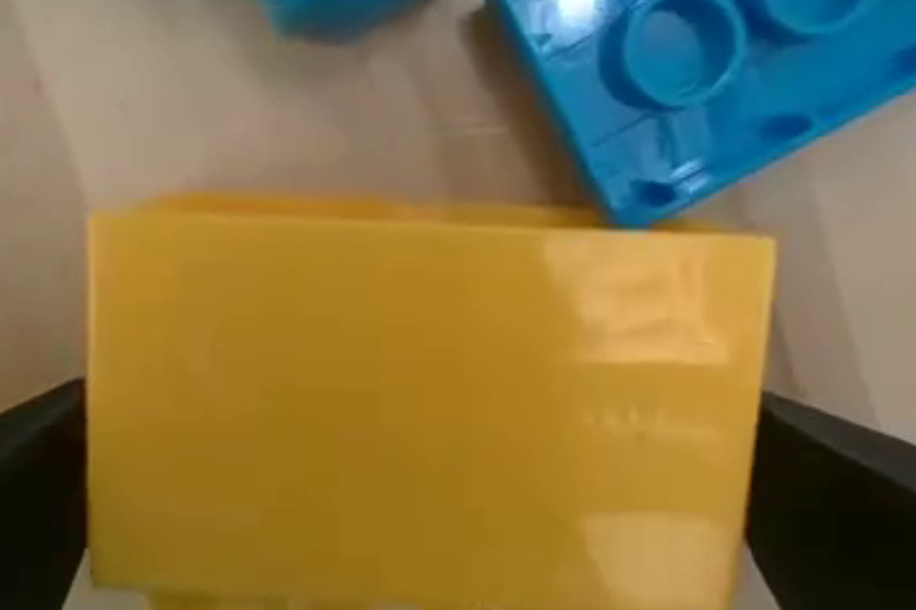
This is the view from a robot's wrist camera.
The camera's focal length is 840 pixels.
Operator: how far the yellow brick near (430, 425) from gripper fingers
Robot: approximately 31 millimetres
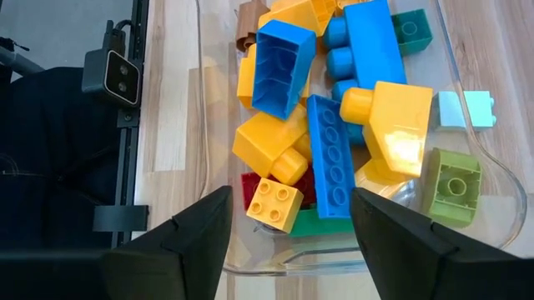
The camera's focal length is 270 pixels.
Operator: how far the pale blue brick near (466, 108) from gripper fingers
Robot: approximately 208 millimetres
